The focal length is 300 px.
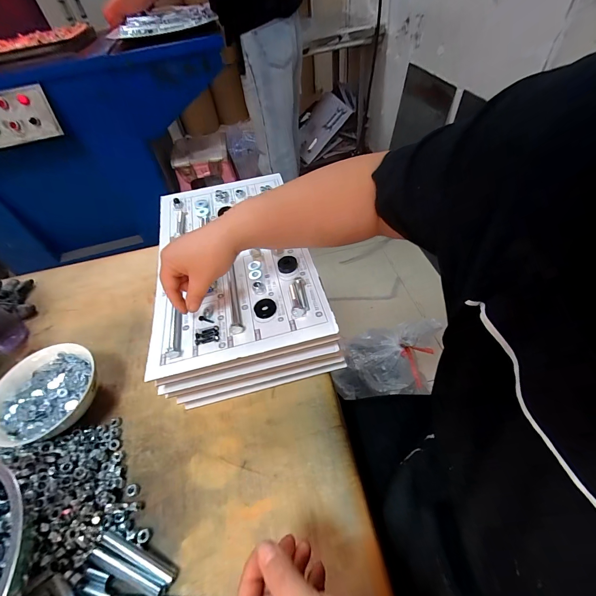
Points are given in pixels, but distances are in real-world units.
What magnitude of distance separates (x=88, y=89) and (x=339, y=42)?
1.189 meters

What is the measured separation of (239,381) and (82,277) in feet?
1.514

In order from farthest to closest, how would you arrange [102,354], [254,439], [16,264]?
[16,264] → [102,354] → [254,439]

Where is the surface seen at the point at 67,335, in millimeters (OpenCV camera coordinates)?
(-412, 68, 541)

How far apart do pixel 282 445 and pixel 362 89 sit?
1.984 metres

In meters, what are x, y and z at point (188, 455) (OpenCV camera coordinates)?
(-0.143, 0.205, 0.394)

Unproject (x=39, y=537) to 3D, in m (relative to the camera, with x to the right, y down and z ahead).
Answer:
(-0.275, 0.254, 0.321)

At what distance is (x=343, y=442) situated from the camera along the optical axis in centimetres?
38.5

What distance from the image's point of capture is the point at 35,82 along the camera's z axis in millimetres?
1098

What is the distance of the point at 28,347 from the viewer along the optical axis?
542 millimetres

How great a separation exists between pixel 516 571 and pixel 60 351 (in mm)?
571

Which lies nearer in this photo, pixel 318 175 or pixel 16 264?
pixel 318 175

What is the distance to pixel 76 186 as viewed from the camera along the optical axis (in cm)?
143.0

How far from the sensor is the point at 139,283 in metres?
0.614

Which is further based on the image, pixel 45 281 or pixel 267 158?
pixel 267 158

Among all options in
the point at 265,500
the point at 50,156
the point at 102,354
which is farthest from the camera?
the point at 50,156

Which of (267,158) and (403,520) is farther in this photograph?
(267,158)

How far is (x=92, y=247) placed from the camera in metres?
1.714

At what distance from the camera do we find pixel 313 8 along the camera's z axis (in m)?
1.861

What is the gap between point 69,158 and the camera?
131.4 cm

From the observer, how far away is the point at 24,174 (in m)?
1.319

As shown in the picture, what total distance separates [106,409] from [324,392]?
12.72 inches

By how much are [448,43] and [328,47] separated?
64.4 cm
